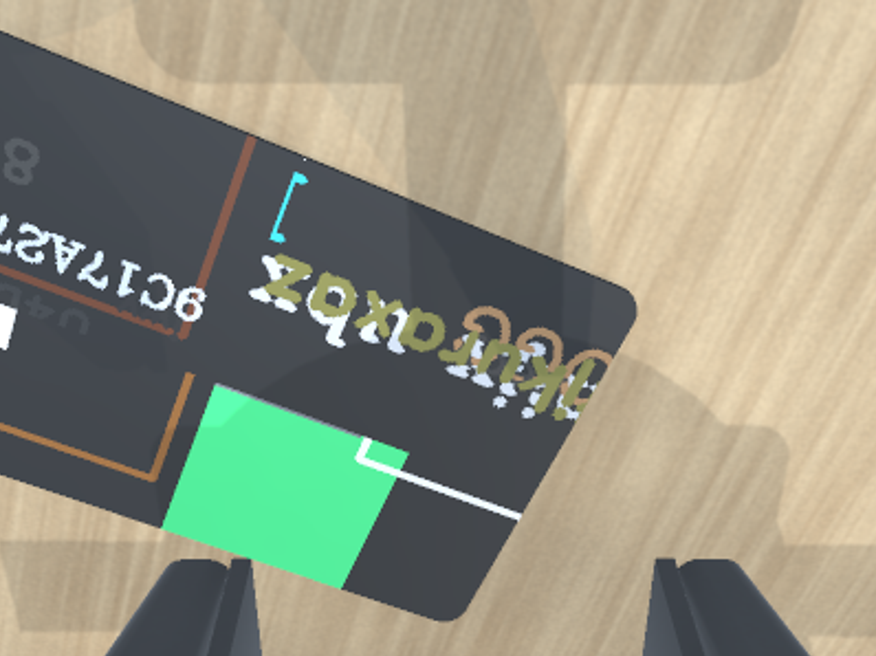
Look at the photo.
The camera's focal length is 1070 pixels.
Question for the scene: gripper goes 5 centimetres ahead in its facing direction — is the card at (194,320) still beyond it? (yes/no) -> no
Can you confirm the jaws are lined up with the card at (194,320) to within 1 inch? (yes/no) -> no
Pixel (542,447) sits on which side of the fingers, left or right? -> right
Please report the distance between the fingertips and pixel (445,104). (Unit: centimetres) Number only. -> 5.4
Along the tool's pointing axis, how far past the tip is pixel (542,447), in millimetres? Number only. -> 27
